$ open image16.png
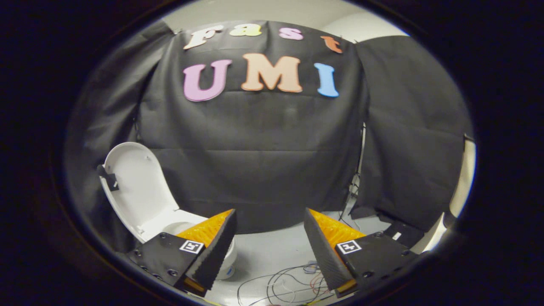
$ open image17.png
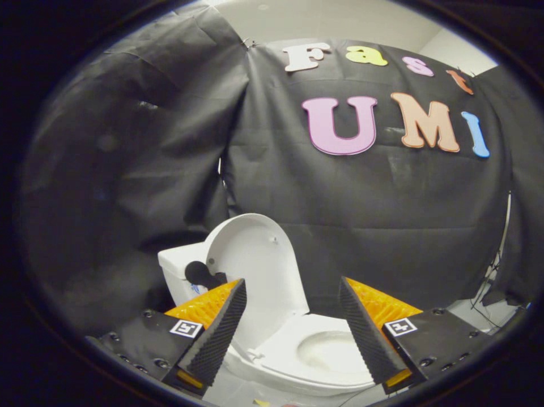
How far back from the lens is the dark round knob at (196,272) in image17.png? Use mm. approximately 238 mm
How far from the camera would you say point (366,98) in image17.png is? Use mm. approximately 567 mm
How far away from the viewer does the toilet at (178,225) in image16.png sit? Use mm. approximately 428 mm
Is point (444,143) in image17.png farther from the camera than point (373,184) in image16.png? no
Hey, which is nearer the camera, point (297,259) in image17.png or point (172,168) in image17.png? point (172,168) in image17.png
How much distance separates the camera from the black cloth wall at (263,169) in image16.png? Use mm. approximately 759 mm
